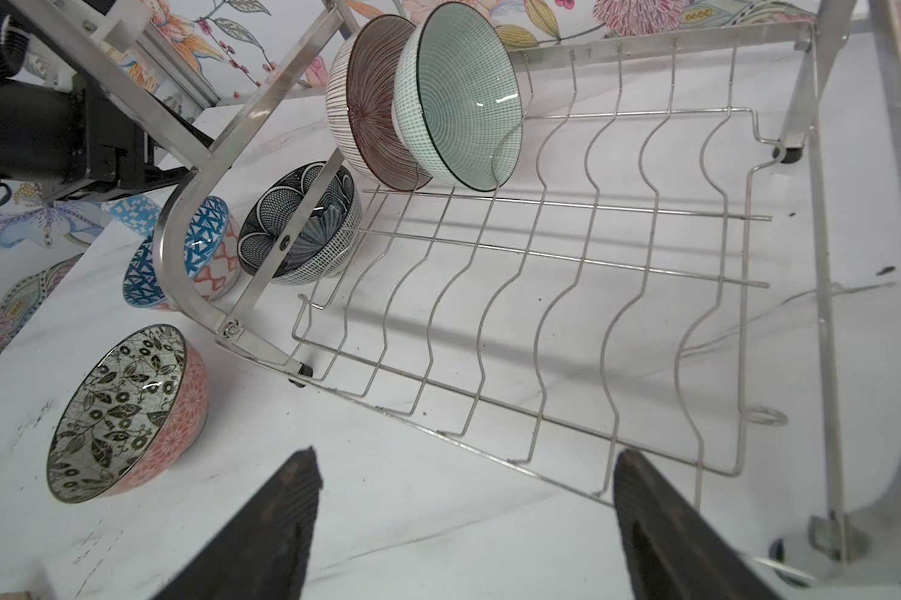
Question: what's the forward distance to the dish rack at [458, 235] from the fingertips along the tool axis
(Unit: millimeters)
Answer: Around 248 mm forward.

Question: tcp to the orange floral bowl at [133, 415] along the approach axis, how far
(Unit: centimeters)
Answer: About 18.4 cm along the axis.

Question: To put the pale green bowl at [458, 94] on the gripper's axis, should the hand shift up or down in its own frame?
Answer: Shift up.

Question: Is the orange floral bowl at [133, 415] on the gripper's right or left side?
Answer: From what I can see, left.

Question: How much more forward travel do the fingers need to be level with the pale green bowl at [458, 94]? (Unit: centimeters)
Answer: 25.7 cm forward.

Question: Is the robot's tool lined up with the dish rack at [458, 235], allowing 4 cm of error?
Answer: no

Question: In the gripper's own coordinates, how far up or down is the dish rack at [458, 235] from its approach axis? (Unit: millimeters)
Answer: Move the gripper 64 mm down.

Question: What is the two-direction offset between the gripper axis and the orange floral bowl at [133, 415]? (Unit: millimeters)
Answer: Shift 270 mm left and 188 mm down.

